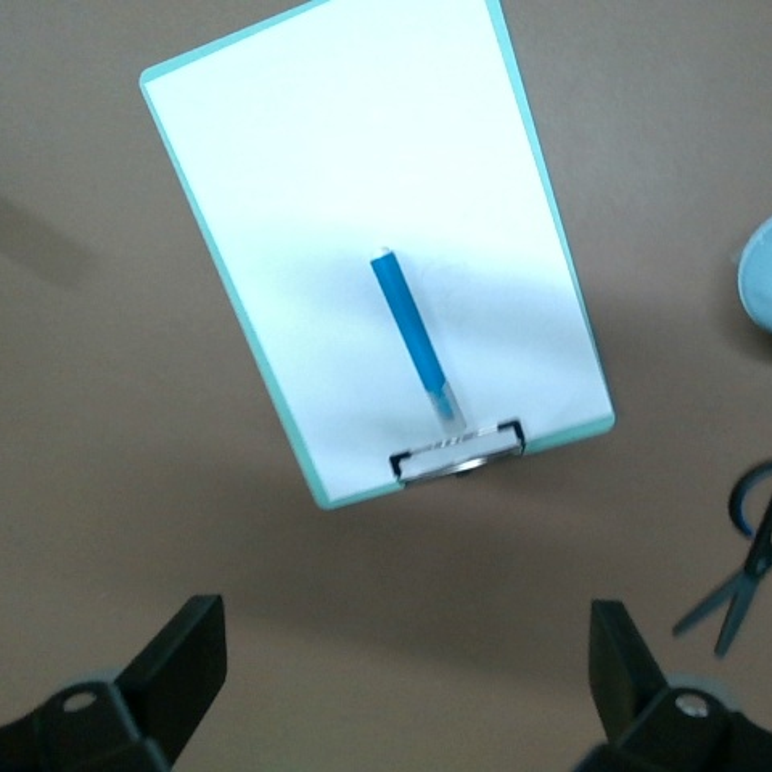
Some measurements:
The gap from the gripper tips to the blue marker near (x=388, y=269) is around 266 mm.
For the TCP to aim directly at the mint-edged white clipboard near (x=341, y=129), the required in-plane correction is 56 mm to the left and 193 mm up.
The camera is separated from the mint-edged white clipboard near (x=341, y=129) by 382 mm.
